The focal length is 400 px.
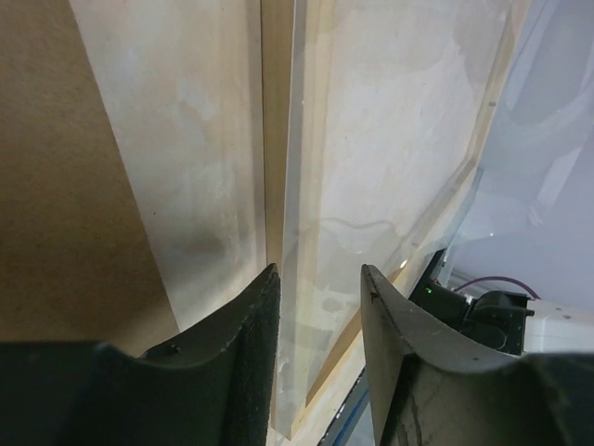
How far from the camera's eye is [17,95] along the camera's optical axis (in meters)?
0.07

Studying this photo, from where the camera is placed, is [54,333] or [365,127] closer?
[54,333]

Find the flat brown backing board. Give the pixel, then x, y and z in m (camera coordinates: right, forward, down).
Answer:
(6, 167), at (-0.052, 0.074, -0.010)

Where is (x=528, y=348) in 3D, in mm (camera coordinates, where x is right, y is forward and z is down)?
(297, 493, 161)

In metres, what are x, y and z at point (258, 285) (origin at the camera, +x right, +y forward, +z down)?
(-0.011, 0.120, 0.019)

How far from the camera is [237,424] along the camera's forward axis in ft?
0.23

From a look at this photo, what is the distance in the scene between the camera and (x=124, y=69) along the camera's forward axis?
0.283 ft

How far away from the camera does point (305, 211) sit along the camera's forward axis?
17.8 centimetres

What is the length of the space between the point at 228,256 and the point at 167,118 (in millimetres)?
59

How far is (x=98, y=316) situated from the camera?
4.11 inches

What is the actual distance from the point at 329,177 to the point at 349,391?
1.060 ft

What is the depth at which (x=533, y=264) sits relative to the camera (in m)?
0.80

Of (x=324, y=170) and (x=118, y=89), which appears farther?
(x=324, y=170)

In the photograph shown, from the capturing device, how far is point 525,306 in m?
0.52

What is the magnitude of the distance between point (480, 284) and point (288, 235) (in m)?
0.84

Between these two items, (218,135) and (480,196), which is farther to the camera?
(480,196)

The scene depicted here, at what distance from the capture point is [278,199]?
151 mm

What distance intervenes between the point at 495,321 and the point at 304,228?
43.7cm
